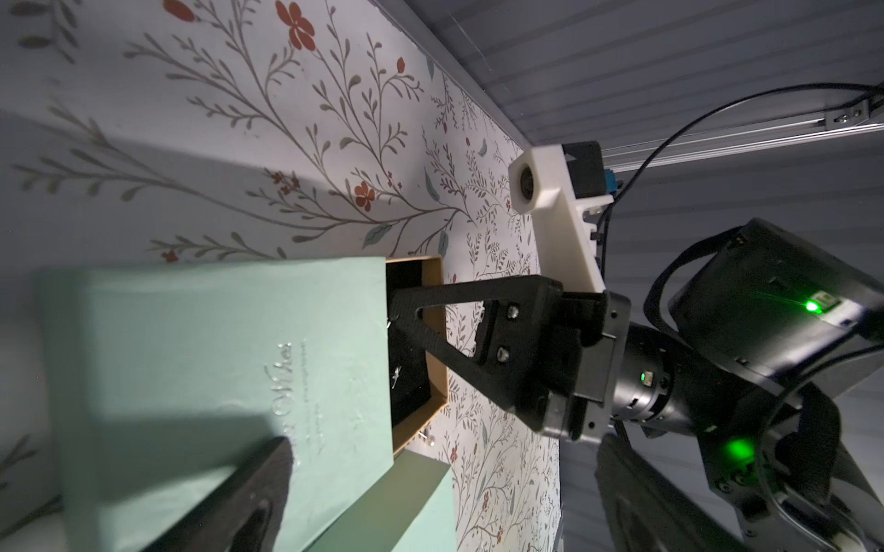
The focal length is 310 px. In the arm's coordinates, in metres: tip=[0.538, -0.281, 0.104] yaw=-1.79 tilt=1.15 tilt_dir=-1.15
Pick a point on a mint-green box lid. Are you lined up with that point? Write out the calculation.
Mint-green box lid: at (198, 359)
Where the gripper would land if lowered vertically: (339, 425)
Gap right in the image ≈ -0.048 m
Gap up in the image ≈ 0.028 m
Image right, in the arm's axes = (cos(yaw), sin(yaw)) = (cos(-1.79), sin(-1.79)) = (-0.217, -0.976)
Image up, in the arm's axes = (-sin(yaw), cos(yaw)) = (0.976, -0.217)
Move = gap right · image right + gap up · image up = -0.048 · (-0.217, -0.976) + 0.028 · (0.976, -0.217) = (0.038, 0.041) m
New position = tip + move = (0.538, -0.281) + (0.038, 0.041) = (0.576, -0.240) m
Length of the move = √(0.038² + 0.041²) = 0.056 m
Lined up (within 0.02 m)? 0.056 ≥ 0.02, so no
